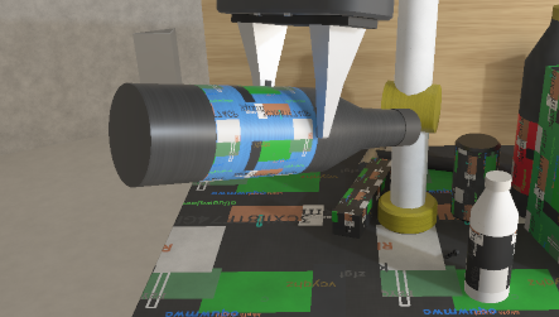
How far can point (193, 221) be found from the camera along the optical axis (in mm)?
1007

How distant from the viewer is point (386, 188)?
104.3cm

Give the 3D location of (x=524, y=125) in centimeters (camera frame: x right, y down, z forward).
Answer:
(35.3, -4.8, 91.2)

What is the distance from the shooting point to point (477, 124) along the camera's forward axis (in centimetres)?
131.9

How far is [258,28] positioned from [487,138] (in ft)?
1.892

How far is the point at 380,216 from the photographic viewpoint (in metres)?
0.955

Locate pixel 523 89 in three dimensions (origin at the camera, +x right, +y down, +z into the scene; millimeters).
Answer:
(348, -100, 906)

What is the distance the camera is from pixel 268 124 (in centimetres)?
40.4

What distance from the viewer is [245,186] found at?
1.105 metres

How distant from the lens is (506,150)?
1.180 metres

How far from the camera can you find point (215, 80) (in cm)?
133.2

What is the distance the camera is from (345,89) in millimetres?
1314

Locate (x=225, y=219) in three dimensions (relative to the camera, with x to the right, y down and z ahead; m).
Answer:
(-0.082, 0.093, 1.008)
